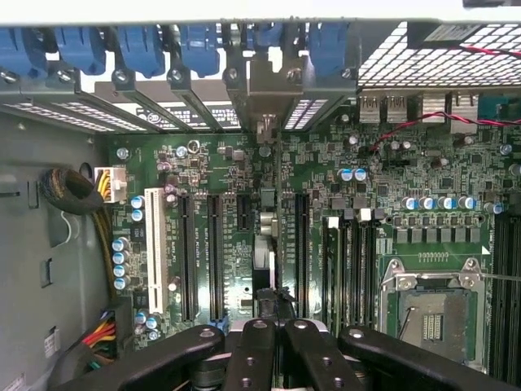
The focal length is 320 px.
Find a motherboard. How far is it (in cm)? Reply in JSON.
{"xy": [373, 235], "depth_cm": 22.5}
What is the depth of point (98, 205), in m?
0.186
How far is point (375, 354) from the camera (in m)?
0.091
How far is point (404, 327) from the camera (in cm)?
23.0
